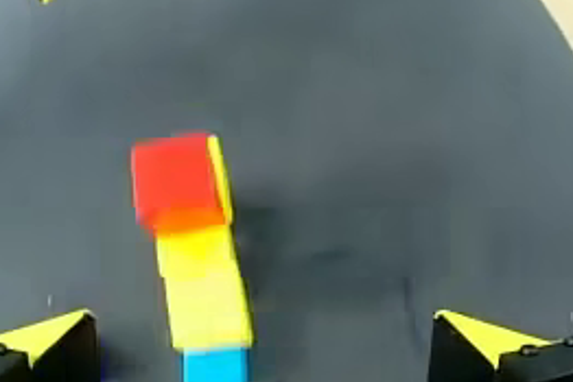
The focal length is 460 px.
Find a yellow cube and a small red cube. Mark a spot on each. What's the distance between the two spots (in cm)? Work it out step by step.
Yellow cube: at (211, 319), depth: about 16.9 cm
Small red cube: at (176, 199), depth: about 16.5 cm
Gap across the image: about 4.8 cm
Depth gap = 16.9 - 16.5 = 0.4 cm
Total distance = sqrt(gap across the image^2 + depth gap^2) = sqrt(4.8^2 + 0.4^2) = 4.8 cm
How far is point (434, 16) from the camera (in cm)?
37.0
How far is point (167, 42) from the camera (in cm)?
36.3
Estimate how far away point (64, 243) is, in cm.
28.0
